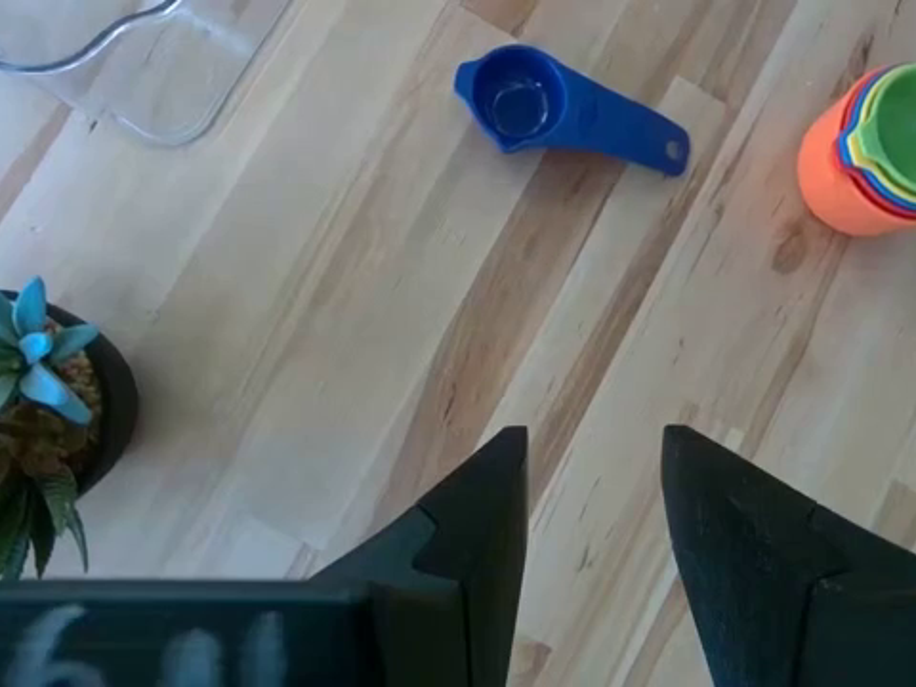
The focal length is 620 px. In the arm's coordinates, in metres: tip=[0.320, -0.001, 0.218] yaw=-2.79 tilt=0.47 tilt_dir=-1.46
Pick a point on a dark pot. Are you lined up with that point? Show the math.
Dark pot: pixel (119, 394)
Going straight down, the gripper lands at: (515, 428)
Offset right in the image ~ -0.180 m
Offset up in the image ~ 0.016 m
Image right, in the arm's axes = (cos(yaw), sin(yaw)) = (cos(-2.79), sin(-2.79)) = (-0.939, -0.344)
Image up, in the arm's axes = (-sin(yaw), cos(yaw)) = (0.344, -0.939)
Move = offset right * image right + offset up * image up = -0.180 * (-0.939, -0.344) + 0.016 * (0.344, -0.939) = (0.175, 0.047) m
New position = tip + move = (0.320, -0.001) + (0.175, 0.047) = (0.495, 0.046) m
Distance to move = sqrt(0.175**2 + 0.047**2) = 0.181 m
Lined up (within 0.02 m)? 0.181 >= 0.02, so no
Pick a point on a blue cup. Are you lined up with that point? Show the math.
Blue cup: pixel (539, 105)
Going straight down, the gripper lands at: (515, 428)
Offset right in the image ~ 0.012 m
Offset up in the image ~ 0.177 m
Image right, in the arm's axes = (cos(yaw), sin(yaw)) = (cos(-2.79), sin(-2.79)) = (-0.939, -0.344)
Image up, in the arm's axes = (-sin(yaw), cos(yaw)) = (0.344, -0.939)
Move = offset right * image right + offset up * image up = 0.012 * (-0.939, -0.344) + 0.177 * (0.344, -0.939) = (0.050, -0.170) m
New position = tip + move = (0.320, -0.001) + (0.050, -0.170) = (0.370, -0.171) m
Distance to move = sqrt(0.050**2 + (-0.170)**2) = 0.177 m
Lined up (within 0.02 m)? 0.177 >= 0.02, so no
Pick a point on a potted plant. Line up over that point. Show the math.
Potted plant: pixel (35, 399)
Going straight down, the gripper lands at: (515, 428)
Offset right in the image ~ -0.181 m
Offset up in the image ~ 0.012 m
Image right, in the arm's axes = (cos(yaw), sin(yaw)) = (cos(-2.79), sin(-2.79)) = (-0.939, -0.344)
Image up, in the arm's axes = (-sin(yaw), cos(yaw)) = (0.344, -0.939)
Move = offset right * image right + offset up * image up = -0.181 * (-0.939, -0.344) + 0.012 * (0.344, -0.939) = (0.174, 0.051) m
New position = tip + move = (0.320, -0.001) + (0.174, 0.051) = (0.494, 0.050) m
Distance to move = sqrt(0.174**2 + 0.051**2) = 0.181 m
Already lined up (within 0.02 m)? 0.181 >= 0.02, so no
